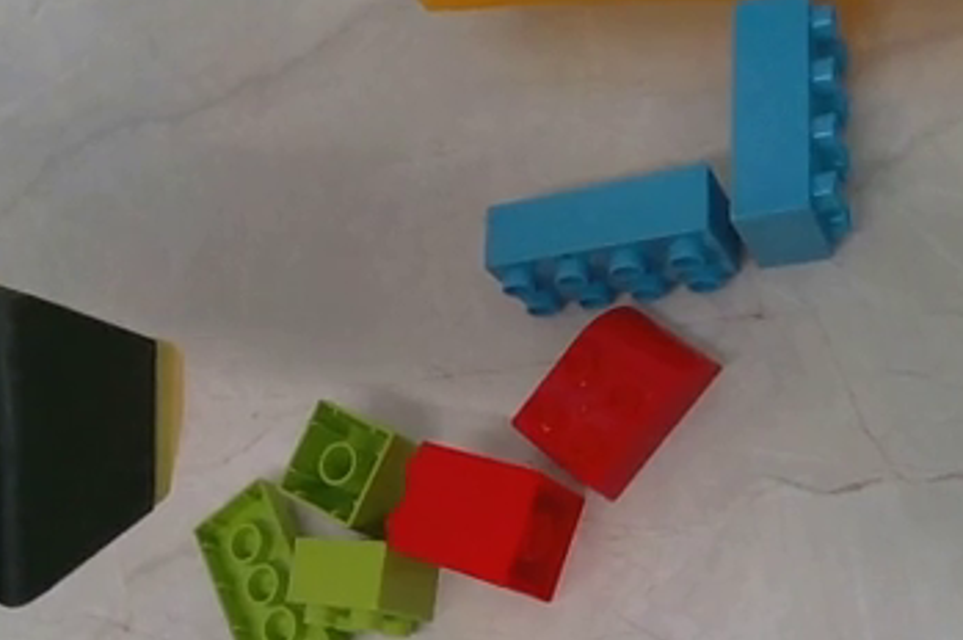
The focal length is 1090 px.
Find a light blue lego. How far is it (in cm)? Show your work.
Location: (641, 235)
Endpoints: (490, 269), (728, 222)
Size in pixels = √((728 − 490)² + (269 − 222)²) = 243 px
True size ≈ 6.5 cm
Distance = focal length × true size ÷ size in pixels = 1090 × 6.5 ÷ 243 = 29.2 cm
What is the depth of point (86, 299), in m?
0.442
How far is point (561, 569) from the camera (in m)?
0.304
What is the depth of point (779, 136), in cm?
26.9
